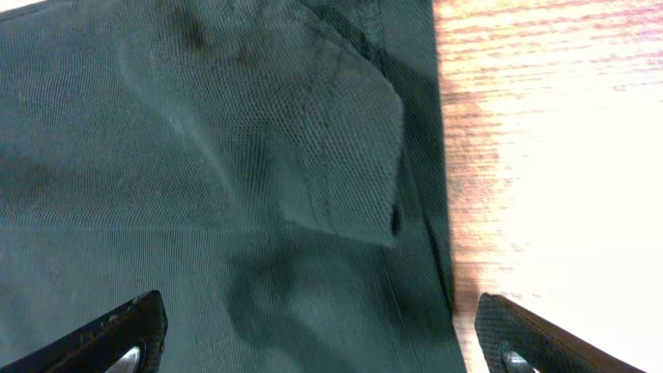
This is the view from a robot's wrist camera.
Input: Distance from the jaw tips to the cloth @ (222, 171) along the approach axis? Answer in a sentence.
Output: Measured along the approach axis, the fingertips are short of the cloth by 2.6 centimeters.
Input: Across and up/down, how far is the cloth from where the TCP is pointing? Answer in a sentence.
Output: To face the cloth head-on, the hand should translate 3.3 centimeters to the left and 3.1 centimeters up.
